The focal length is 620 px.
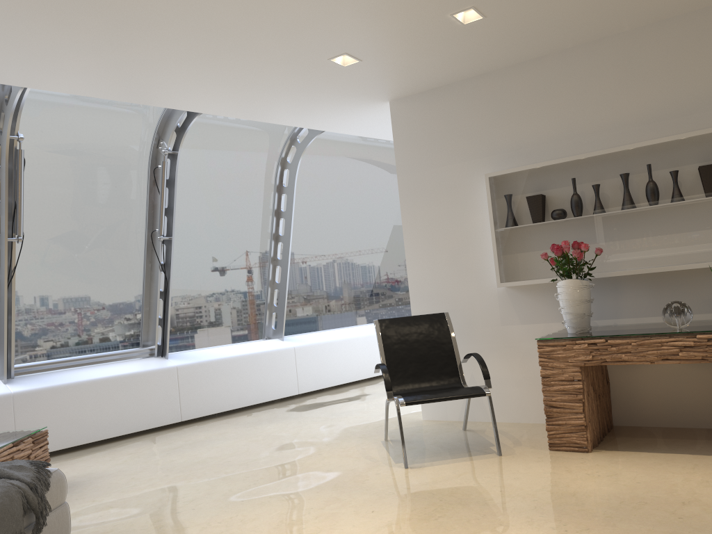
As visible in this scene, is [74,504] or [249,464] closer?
[74,504]

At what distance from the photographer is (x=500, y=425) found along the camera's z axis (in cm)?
499

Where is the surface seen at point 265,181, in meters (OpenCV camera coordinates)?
(-1.08, -1.03, 7.38)

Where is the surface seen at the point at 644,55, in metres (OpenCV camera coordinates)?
(2.09, -1.53, 4.47)

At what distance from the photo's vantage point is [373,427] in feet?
17.7

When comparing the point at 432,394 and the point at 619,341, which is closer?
the point at 619,341

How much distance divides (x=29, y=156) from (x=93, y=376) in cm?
212

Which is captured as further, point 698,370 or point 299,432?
point 299,432

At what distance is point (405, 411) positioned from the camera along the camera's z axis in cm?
596

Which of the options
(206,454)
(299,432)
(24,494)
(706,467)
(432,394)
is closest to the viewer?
(24,494)

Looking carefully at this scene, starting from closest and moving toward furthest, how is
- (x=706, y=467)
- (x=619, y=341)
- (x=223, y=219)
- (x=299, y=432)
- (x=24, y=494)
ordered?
1. (x=24, y=494)
2. (x=706, y=467)
3. (x=619, y=341)
4. (x=299, y=432)
5. (x=223, y=219)

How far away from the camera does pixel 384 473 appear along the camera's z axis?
3.99 metres

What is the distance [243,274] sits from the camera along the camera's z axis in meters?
7.40

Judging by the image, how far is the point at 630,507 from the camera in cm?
301

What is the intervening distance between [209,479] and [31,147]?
343 cm

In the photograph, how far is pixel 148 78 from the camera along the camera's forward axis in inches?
178

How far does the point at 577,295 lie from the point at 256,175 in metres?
4.27

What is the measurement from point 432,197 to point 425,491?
267 cm

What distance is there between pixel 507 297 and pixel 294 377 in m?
3.25

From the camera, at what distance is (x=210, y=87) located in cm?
484

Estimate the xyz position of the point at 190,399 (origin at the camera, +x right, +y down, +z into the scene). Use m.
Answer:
(-1.73, 1.39, 6.47)

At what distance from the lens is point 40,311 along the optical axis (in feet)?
19.3

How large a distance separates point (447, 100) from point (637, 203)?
6.01 feet
